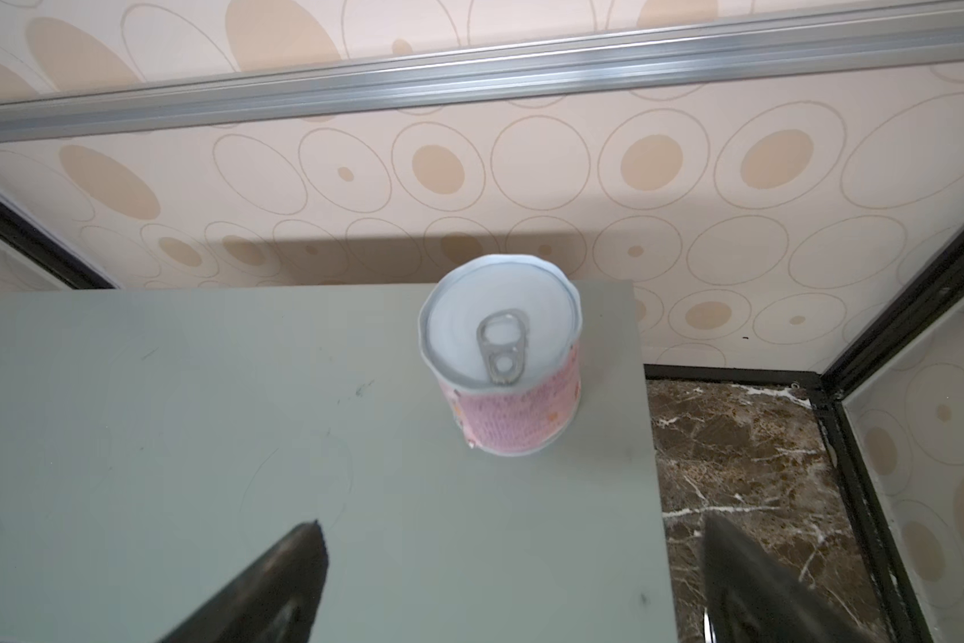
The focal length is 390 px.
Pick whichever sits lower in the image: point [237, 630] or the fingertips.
point [237, 630]
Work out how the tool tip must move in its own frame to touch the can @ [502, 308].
left by 0.2 centimetres / up by 1.2 centimetres / forward by 9.8 centimetres
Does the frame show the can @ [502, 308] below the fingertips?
no
